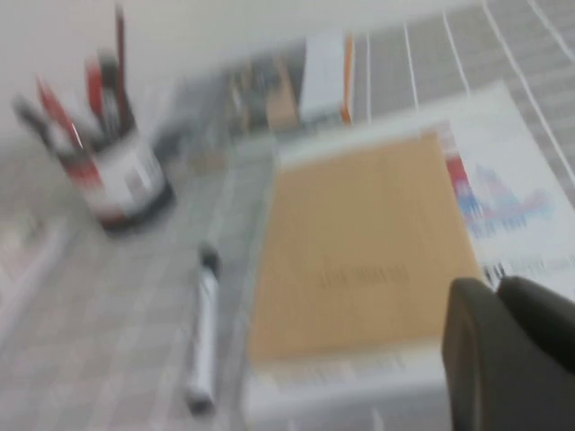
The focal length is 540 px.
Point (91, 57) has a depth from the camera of 79.9 cm.
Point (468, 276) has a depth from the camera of 32.4 cm.
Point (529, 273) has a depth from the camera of 32.0 cm.
